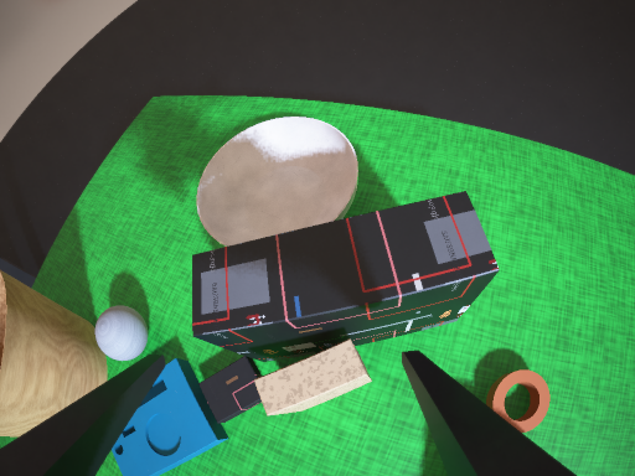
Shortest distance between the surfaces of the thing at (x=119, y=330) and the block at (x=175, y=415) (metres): 0.026
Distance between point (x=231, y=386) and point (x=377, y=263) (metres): 0.175
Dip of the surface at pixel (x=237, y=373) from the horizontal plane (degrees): 0
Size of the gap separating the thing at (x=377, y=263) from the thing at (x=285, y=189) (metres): 0.029
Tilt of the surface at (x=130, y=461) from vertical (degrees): 90
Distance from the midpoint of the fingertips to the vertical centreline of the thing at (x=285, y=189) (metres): 0.188
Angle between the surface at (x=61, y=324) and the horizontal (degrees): 85
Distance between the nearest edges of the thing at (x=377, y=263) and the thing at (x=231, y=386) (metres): 0.008
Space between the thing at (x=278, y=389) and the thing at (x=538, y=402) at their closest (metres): 0.098
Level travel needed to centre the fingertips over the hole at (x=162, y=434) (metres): 0.160
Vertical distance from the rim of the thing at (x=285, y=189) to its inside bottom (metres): 0.042
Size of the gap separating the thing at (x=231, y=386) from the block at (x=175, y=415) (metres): 0.005
